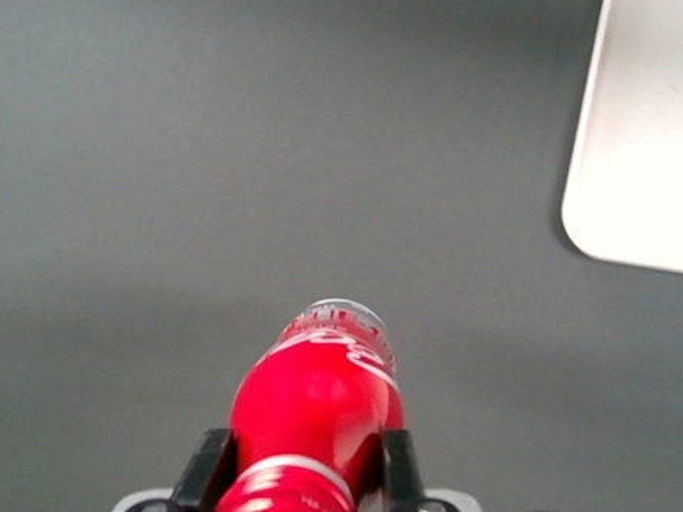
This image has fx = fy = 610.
Question: Of the coke bottle and the point at (368,22), which is a longer way from the camera? Use a full sentence.
Answer: Of the two, the coke bottle and the point at (368,22), the farther is the point at (368,22).

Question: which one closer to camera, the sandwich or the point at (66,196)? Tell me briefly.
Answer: There isn't a sandwich in this view.

